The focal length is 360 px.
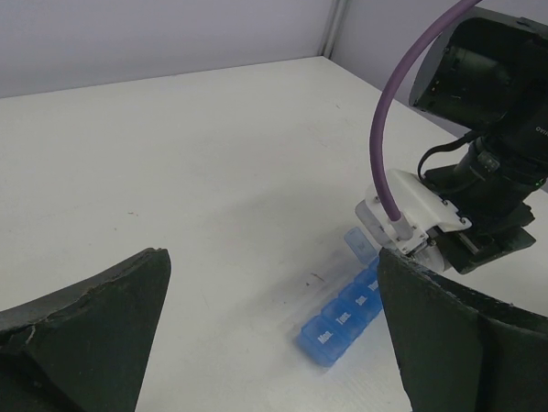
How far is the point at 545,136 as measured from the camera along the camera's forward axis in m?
0.239

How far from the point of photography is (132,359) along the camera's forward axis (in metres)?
0.113

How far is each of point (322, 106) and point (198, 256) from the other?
0.419 m

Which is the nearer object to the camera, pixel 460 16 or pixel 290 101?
pixel 460 16

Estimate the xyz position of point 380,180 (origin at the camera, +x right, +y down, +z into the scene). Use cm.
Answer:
(6.8, -1.6, 23.0)

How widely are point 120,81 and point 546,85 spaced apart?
0.600m

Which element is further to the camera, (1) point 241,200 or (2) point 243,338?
(1) point 241,200

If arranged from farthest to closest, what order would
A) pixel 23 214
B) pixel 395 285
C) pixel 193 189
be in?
1. pixel 193 189
2. pixel 23 214
3. pixel 395 285

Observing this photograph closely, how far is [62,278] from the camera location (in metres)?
0.323

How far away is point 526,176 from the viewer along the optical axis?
0.855 ft

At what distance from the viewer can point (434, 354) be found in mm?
95

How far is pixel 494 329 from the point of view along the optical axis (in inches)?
2.77

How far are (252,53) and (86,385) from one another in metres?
0.771

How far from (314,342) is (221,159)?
0.286 metres

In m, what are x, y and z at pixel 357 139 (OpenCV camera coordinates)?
(0.142, -0.113, 0.613)

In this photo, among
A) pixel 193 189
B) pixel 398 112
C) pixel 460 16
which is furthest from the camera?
pixel 398 112

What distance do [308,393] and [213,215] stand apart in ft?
0.704

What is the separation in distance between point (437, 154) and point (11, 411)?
0.663 metres

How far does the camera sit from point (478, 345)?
0.074 meters

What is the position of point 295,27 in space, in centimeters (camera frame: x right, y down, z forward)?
(4.8, -39.5, 79.9)

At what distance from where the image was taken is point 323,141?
1.918 feet

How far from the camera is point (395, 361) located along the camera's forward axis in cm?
33.0
